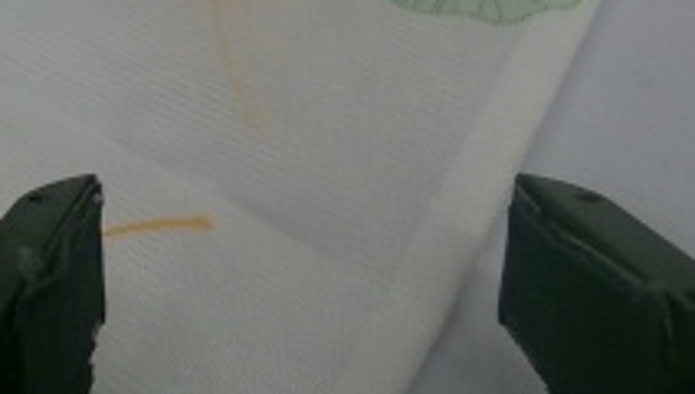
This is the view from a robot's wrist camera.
How far from the camera would you say the surface at (296,297) is? 12.4 cm
What's the camera depth reading for the surface at (355,215)? 13.1 cm
Could you check if the surface at (211,41) is closer to the camera than 9 cm? (Y/N) N
Work out how far the surface at (329,280) is from the camera's viewpoint. 12.6 cm
Between the surface at (408,93) and the surface at (329,280), what's the distance? 4.1 cm
